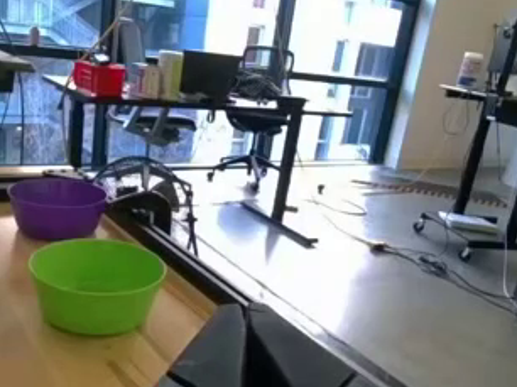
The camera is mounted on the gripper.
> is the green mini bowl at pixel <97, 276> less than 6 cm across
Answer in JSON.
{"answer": false}
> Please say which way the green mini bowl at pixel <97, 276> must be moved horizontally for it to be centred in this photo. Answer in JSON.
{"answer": "right"}
